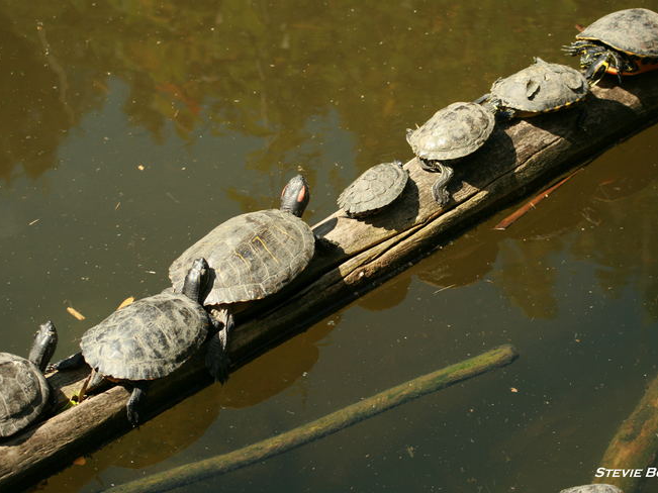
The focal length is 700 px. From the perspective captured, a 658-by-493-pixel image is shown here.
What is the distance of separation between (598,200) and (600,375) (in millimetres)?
1768

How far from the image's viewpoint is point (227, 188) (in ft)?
19.0

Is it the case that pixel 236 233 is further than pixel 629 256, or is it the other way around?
pixel 629 256

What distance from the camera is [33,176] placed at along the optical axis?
19.3 feet

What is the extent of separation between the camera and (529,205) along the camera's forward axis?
572 cm

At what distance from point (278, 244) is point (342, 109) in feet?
8.17

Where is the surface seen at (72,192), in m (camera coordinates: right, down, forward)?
(-2.14, -0.45, 5.75)

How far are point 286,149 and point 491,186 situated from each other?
6.10 ft

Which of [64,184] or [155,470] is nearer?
[155,470]

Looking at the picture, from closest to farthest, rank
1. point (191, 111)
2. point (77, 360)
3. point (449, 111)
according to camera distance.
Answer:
point (77, 360), point (449, 111), point (191, 111)

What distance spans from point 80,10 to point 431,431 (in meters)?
6.00

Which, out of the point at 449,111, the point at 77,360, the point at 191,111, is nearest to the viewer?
the point at 77,360

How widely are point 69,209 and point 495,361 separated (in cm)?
352

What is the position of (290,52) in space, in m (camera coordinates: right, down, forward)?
(-0.39, -1.99, 7.12)

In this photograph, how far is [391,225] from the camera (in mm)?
4959

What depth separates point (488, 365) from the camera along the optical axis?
4604 millimetres

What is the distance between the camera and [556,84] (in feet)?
17.6

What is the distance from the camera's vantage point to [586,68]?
5954mm

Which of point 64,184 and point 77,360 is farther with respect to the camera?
point 64,184

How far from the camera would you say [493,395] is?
4479 millimetres

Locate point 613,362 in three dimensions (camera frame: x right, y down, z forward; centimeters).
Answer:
(187, 76, 468)

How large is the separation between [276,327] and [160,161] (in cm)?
223

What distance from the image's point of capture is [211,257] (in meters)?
4.36
